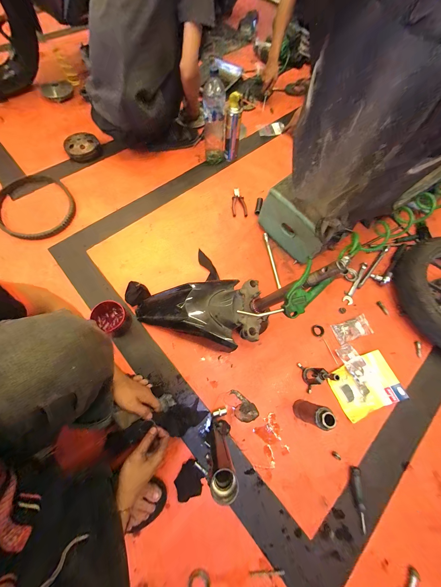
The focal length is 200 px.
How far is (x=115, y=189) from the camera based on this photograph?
878 millimetres

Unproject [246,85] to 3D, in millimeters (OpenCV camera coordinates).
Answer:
(171, -1369, 1308)

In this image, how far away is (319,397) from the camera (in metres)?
0.628

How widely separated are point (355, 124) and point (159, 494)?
102.2 centimetres

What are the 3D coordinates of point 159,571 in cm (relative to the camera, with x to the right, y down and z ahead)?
(-14.2, 64.9, 46.4)

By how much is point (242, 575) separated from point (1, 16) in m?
2.434

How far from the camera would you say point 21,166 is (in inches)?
45.30

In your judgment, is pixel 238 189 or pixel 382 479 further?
pixel 238 189

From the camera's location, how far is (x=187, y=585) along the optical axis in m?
0.455

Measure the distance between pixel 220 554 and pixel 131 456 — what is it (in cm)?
34.0

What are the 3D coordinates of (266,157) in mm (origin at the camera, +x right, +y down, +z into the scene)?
(234, -698, 1017)

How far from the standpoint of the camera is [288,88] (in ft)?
4.173

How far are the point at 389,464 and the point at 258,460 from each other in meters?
0.410

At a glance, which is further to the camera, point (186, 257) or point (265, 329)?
point (186, 257)

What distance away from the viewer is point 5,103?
1050 millimetres

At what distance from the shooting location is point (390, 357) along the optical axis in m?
0.679

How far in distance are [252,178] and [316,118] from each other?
0.462 m

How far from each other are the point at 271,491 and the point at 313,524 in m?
0.137

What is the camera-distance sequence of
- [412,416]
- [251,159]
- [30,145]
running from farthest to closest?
[30,145]
[251,159]
[412,416]

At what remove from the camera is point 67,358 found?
0.679 feet

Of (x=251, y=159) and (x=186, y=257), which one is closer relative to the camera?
(x=186, y=257)

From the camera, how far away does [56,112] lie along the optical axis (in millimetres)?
1104

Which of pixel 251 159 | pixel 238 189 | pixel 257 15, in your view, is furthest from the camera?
pixel 257 15
